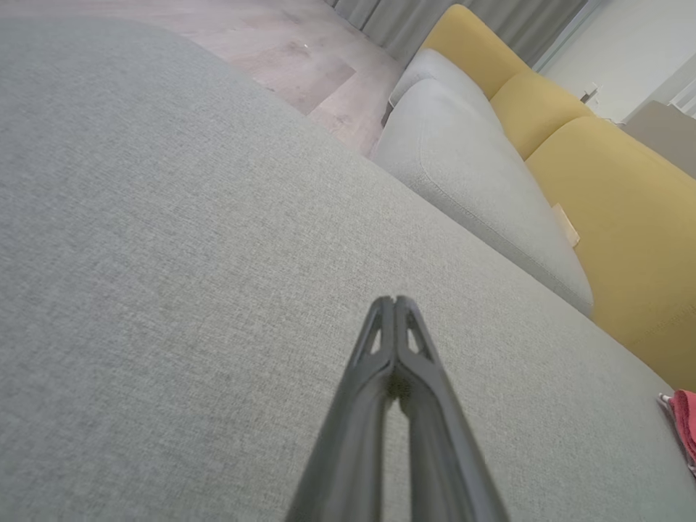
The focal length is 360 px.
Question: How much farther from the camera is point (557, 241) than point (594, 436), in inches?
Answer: 20.4

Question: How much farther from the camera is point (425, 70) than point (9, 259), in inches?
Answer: 60.3

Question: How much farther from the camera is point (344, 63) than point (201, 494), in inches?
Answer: 81.1

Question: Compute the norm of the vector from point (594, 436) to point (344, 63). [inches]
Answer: 92.9

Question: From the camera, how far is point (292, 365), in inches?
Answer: 7.2

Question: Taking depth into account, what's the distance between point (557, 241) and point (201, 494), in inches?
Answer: 34.3

